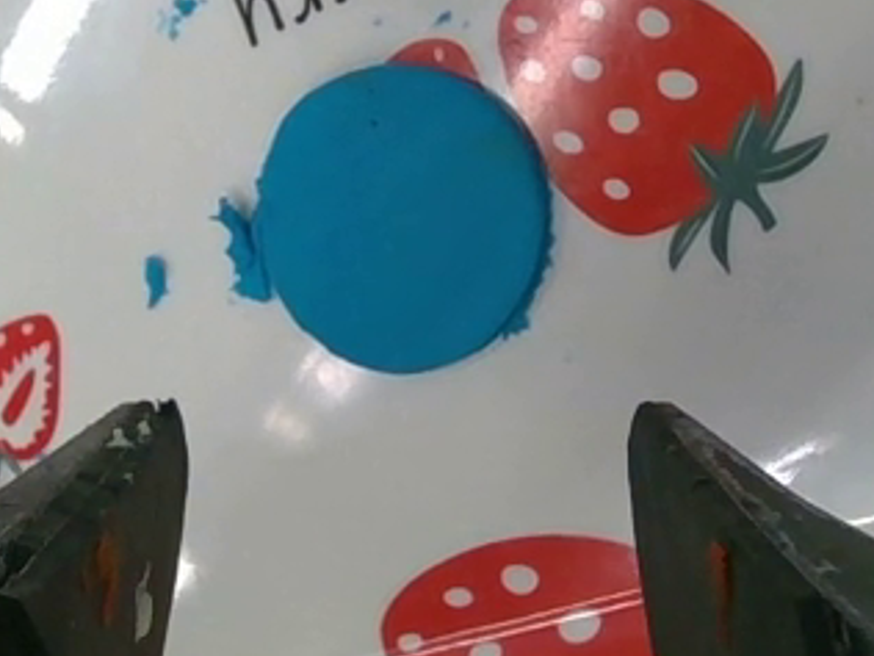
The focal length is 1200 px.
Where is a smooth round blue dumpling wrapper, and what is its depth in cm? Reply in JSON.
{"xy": [399, 225], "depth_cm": 24.5}
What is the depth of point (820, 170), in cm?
22.0
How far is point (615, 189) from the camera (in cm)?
23.3
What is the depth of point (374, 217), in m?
0.247
